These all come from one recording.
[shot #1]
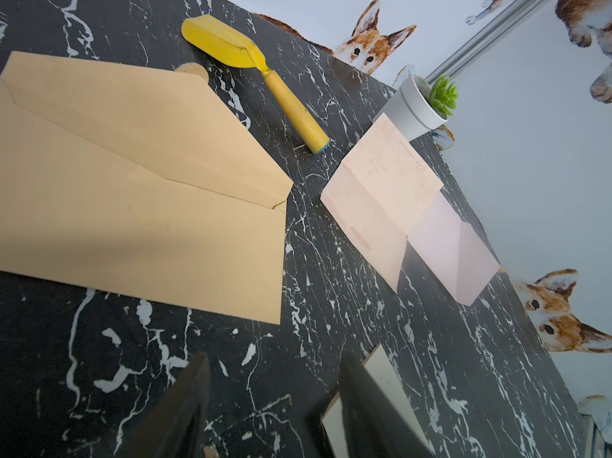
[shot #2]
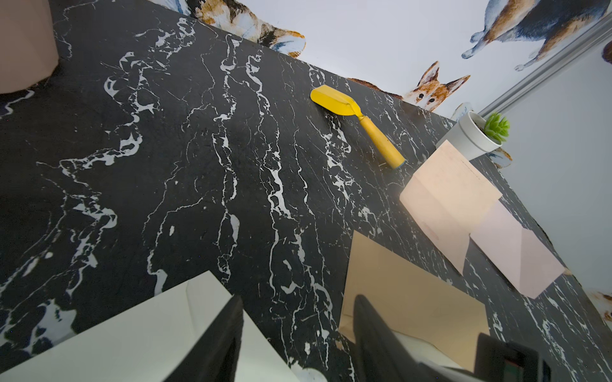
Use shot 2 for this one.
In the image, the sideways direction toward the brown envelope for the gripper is right.
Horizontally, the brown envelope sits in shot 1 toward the left.
